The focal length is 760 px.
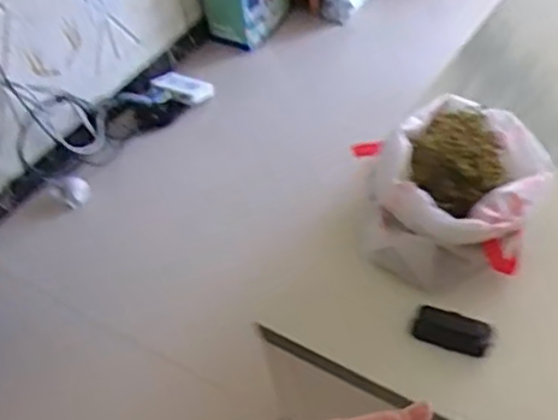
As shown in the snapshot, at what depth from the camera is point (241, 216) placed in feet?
5.268

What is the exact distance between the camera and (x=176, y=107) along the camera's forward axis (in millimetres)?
2230

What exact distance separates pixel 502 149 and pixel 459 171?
0.167m

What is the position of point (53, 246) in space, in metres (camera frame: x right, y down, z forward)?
(-0.520, 0.085, 1.797)

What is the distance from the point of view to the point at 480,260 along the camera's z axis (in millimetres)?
1058

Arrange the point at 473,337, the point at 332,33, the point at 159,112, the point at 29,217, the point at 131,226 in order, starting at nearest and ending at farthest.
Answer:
1. the point at 473,337
2. the point at 131,226
3. the point at 29,217
4. the point at 159,112
5. the point at 332,33

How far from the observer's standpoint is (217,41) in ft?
8.187

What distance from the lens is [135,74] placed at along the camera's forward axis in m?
2.142

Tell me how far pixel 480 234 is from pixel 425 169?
0.392 feet

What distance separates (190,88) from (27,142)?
20.08 inches

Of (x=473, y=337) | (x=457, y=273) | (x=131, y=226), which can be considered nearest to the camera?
(x=473, y=337)

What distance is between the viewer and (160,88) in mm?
2210

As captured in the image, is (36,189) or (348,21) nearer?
(36,189)

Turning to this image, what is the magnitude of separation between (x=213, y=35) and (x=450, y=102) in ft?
4.643

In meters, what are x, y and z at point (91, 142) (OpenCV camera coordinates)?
(-0.501, -0.179, 2.100)

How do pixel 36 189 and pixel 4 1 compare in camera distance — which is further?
pixel 36 189

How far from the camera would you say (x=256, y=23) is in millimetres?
2403

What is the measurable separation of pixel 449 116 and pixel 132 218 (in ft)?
2.781

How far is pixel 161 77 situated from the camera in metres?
2.227

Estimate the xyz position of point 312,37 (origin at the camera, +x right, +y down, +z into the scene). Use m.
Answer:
(0.112, -0.575, 2.593)

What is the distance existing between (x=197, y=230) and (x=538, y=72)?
0.770m

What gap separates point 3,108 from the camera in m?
1.877

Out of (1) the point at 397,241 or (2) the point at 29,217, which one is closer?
(1) the point at 397,241
